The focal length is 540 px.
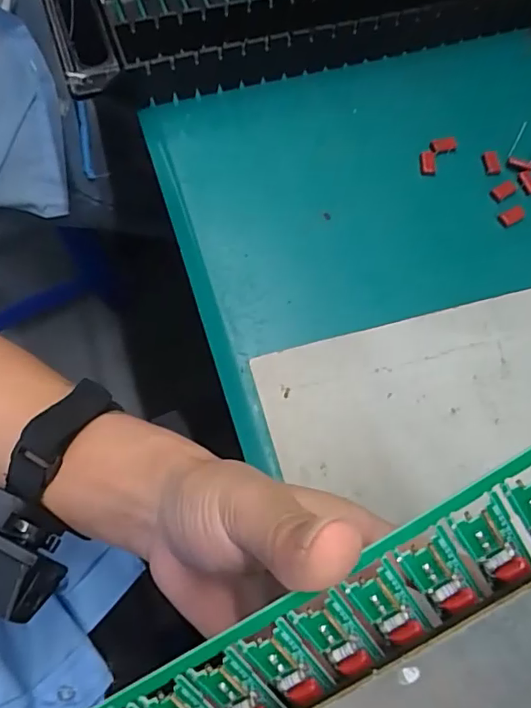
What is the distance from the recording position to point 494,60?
0.395 m

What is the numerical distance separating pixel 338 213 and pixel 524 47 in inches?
8.35

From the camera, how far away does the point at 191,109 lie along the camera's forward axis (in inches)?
13.92

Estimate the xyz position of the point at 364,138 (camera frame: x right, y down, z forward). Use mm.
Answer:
(66, -144, 359)

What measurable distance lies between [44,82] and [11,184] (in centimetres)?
11.3

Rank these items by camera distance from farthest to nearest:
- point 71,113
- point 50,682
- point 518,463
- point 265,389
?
1. point 71,113
2. point 50,682
3. point 265,389
4. point 518,463

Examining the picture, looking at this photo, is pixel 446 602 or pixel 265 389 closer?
pixel 446 602

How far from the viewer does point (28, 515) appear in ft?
0.782

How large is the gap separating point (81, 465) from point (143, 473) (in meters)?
0.033

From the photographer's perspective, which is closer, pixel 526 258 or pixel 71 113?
pixel 526 258

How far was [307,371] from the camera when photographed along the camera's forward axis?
0.980ft

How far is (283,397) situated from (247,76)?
22.4 cm

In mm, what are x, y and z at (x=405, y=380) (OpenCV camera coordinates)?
(79, 15, 304)

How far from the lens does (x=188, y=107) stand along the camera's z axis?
1.164 feet

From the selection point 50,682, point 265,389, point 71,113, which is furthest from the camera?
point 71,113

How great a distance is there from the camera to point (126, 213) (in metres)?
0.717

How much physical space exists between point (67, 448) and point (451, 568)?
17.6 cm

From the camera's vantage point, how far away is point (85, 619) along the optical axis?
37.5 cm

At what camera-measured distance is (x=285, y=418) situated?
290mm

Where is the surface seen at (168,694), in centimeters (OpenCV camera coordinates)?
(-2.8, 9.8, 15.5)

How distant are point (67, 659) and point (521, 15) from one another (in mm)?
548

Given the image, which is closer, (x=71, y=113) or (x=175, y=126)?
(x=175, y=126)

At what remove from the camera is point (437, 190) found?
1.150ft
